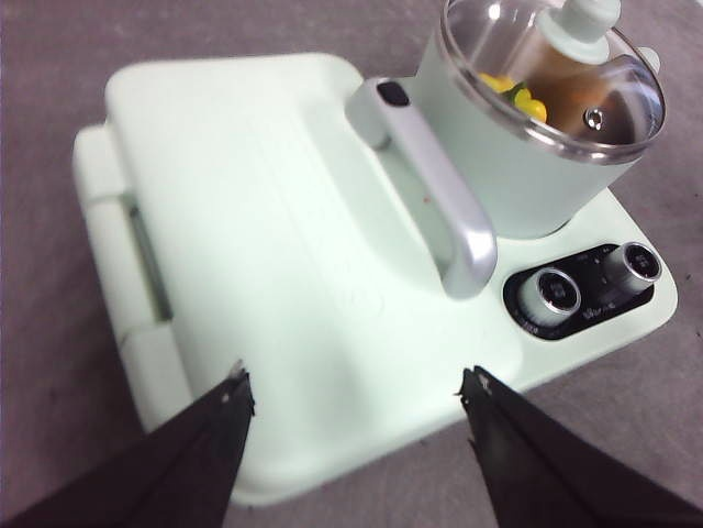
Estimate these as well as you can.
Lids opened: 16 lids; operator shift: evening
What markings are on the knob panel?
The dark panel has small, light-coloured markings that are too blurry to read.
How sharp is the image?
Slightly blurry and grainy
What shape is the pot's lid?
Round
If you measured from the camera, would the surface at (x=357, y=157) or the silver handle at (x=441, y=186) be closer?
The silver handle at (x=441, y=186)
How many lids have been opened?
16 lids
What depth does the camera see the surface at (x=75, y=209) at? Give it in cm.
Approx. 33.5 cm
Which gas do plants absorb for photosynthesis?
Carbon dioxide
